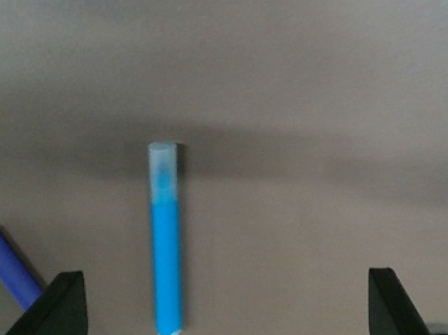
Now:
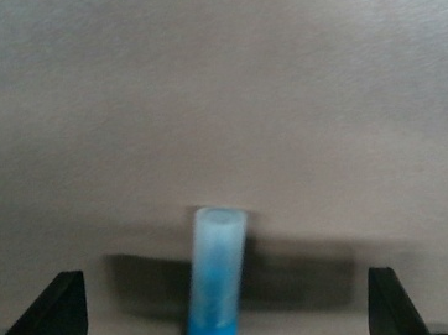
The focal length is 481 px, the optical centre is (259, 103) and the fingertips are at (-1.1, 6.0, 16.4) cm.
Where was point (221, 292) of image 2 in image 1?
[164, 185]
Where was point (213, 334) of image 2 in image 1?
[161, 208]
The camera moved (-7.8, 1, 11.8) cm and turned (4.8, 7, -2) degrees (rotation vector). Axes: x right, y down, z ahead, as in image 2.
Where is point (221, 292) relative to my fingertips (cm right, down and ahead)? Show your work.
Match in image 1: (164, 185)
Lens distortion: small
Without the rotation = (164, 185) rotated by (-4.8, -7, 2) degrees = (95, 226)
Disparity in x = 95 - 221 = -126 px
Pixels from centre = 95 - 259 = -164 px
Depth = (focal length · move right - pixels from centre · move ahead) / disparity = (481 · (-7.8) - (-164) · 11.8) / (-126) = (-3751.8 - (-1935.2)) / (-126) = -1816.6 / (-126) = 14.4 cm
Right of the camera = (x - centre x) · depth / focal length = (221 - 259) · 14.4 / 481 = -1.1 cm
Down from the camera = (y - centre y) · depth / focal length = (292 - 103) · 14.4 / 481 = 5.7 cm
From the fingertips = (right, down, depth) - fingertips = (-1.1, 5.7, 14.4) - (-1.1, 6.0, 16.4) = (0.0, -0.3, -2.0) cm
Would the fingertips close on that exact spot? yes
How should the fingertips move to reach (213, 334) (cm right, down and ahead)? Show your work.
Match in image 1: (161, 208)
Lens distortion: small
Without the rotation = (161, 208) rotated by (-4.8, -7, 2) degrees = (90, 251)
Disparity in x = 90 - 213 = -123 px
Pixels from centre = 90 - 259 = -169 px
Depth = (focal length · move right - pixels from centre · move ahead) / disparity = (481 · (-7.8) - (-169) · 11.8) / (-123) = (-3751.8 - (-1994.2)) / (-123) = -1757.6 / (-123) = 14.3 cm
Right of the camera = (x - centre x) · depth / focal length = (213 - 259) · 14.3 / 481 = -1.4 cm
Down from the camera = (y - centre y) · depth / focal length = (334 - 103) · 14.3 / 481 = 6.9 cm
From the fingertips = (right, down, depth) - fingertips = (-1.4, 6.9, 14.3) - (-1.1, 6.0, 16.4) = (-0.3, 0.9, -2.1) cm
Would the fingertips close on that exact spot? yes
